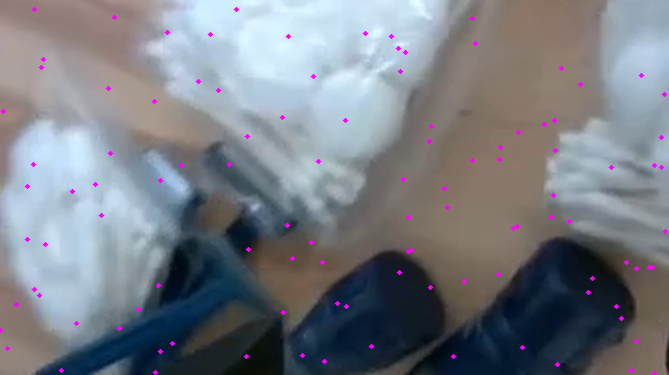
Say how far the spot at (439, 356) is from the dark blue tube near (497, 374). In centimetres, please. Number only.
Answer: 1.9
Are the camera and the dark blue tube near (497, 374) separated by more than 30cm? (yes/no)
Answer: no
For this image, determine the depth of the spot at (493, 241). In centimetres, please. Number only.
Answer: 18.0
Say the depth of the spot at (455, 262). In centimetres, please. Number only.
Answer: 18.7
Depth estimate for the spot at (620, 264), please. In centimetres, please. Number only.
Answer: 15.9
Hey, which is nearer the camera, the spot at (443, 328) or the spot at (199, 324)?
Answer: spot at (443, 328)
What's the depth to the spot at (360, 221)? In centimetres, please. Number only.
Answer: 20.5
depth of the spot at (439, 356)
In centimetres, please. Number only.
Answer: 17.3
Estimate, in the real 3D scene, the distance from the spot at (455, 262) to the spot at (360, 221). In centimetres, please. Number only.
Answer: 3.4
